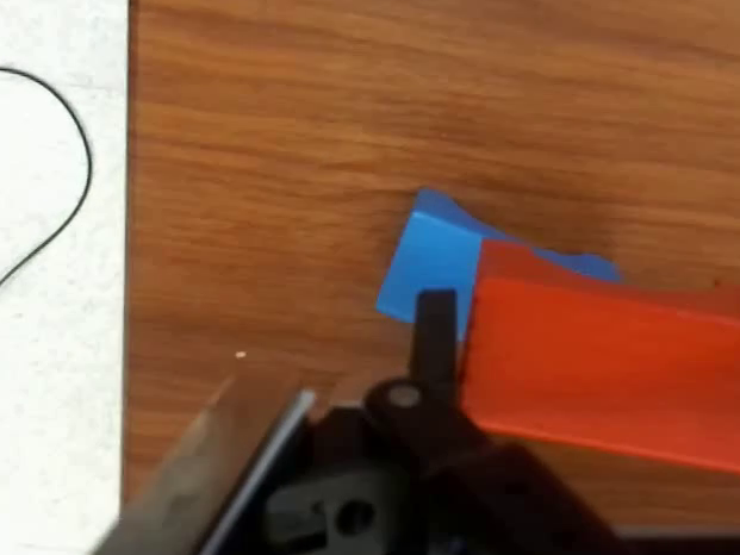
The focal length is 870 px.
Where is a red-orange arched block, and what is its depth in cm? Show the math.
Location: (636, 372)
Edge pixels: (614, 450), (644, 291)
Apparent span = √((644 - 614)² + (450 - 291)²) = 162 px
Actual span ≈ 3.0 cm
Distance = focal length × actual span / apparent span = 870 × 3.0 / 162 = 16.1 cm
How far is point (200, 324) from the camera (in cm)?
25.7
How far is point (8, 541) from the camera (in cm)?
119.0
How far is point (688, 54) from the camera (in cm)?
23.7
